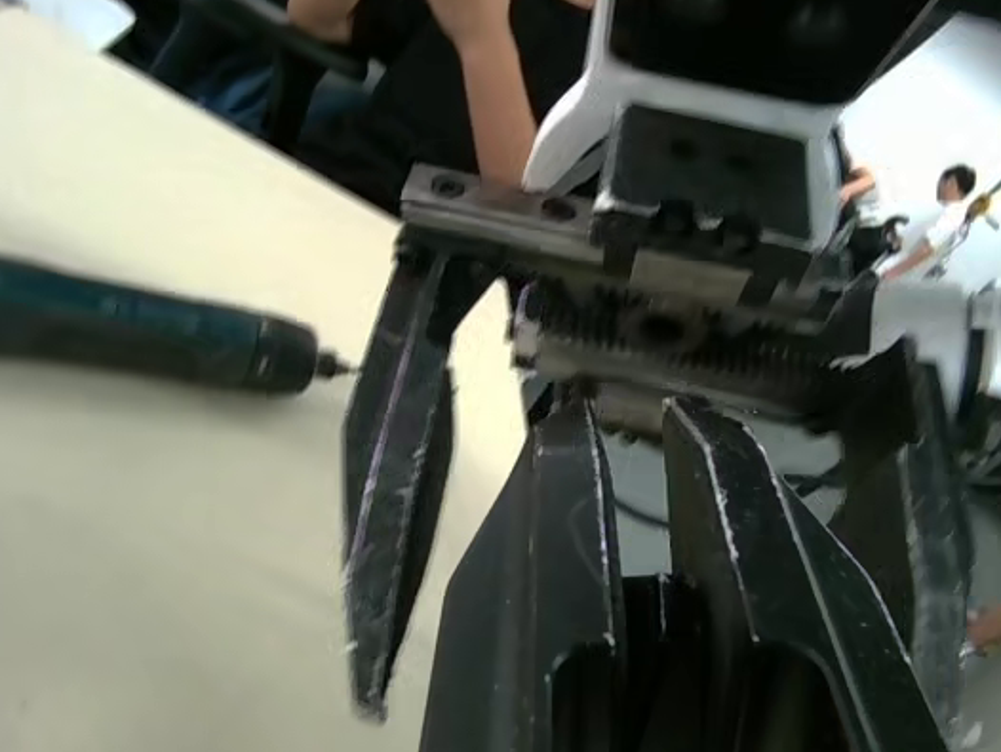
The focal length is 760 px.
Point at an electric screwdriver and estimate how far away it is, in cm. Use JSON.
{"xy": [23, 311], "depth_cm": 27.3}
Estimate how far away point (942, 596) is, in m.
0.098
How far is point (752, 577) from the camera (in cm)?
6.2
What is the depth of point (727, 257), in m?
0.121
